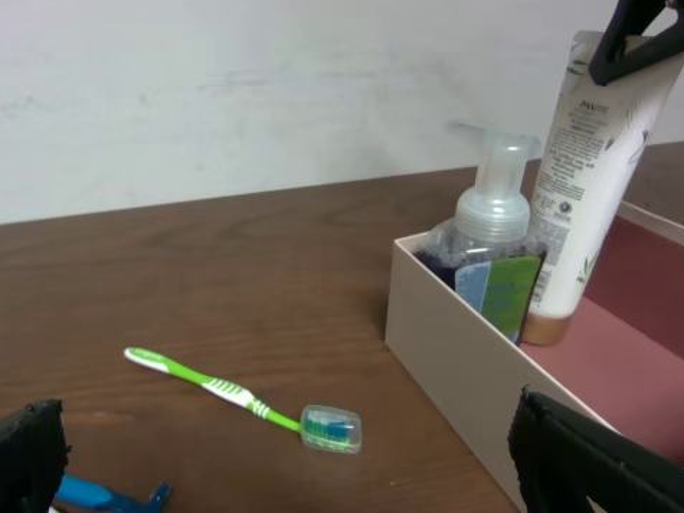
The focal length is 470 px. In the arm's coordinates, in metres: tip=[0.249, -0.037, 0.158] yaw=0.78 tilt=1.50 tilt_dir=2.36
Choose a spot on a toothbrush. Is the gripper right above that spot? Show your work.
Toothbrush: pixel (327, 427)
Going straight down, the gripper lands: below the image
Error right in the image ≈ 0.026 m
Error up in the image ≈ 0.125 m
Image right, in the arm's axes = (cos(yaw), sin(yaw)) = (cos(0.78), sin(0.78)) = (0.711, 0.703)
Image up, in the arm's axes = (-sin(yaw), cos(yaw)) = (-0.703, 0.711)
Move = error right * image right + error up * image up = 0.026 * (0.711, 0.703) + 0.125 * (-0.703, 0.711) = (-0.069, 0.107) m
Goal = tip + move = (0.249, -0.037) + (-0.069, 0.107) = (0.180, 0.070) m
Distance to move = sqrt((-0.069)^2 + 0.107^2) = 0.127 m
Lined up (within 0.02 m)? 0.127 >= 0.02, so no
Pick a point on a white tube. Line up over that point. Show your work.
White tube: pixel (606, 116)
Going straight down, the gripper lands: below the image
Error right in the image ≈ 0.186 m
Error up in the image ≈ 0.204 m
Image right, in the arm's axes = (cos(yaw), sin(yaw)) = (cos(0.78), sin(0.78)) = (0.711, 0.703)
Image up, in the arm's axes = (-sin(yaw), cos(yaw)) = (-0.703, 0.711)
Move = error right * image right + error up * image up = 0.186 * (0.711, 0.703) + 0.204 * (-0.703, 0.711) = (-0.011, 0.276) m
Goal = tip + move = (0.249, -0.037) + (-0.011, 0.276) = (0.238, 0.239) m
Distance to move = sqrt((-0.011)^2 + 0.276^2) = 0.276 m
Lined up to begin with (within 0.02 m)? 0.276 >= 0.02, so no
